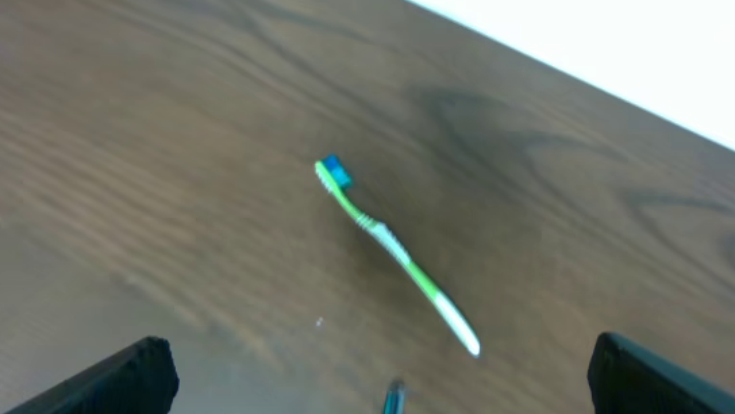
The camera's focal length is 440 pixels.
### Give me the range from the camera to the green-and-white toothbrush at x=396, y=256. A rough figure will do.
34 cm, roughly.

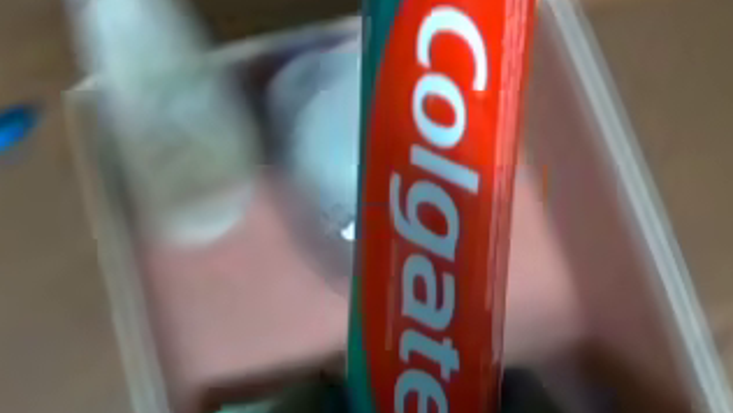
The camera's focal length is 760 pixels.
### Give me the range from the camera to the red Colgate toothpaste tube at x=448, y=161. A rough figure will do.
8 cm, roughly.

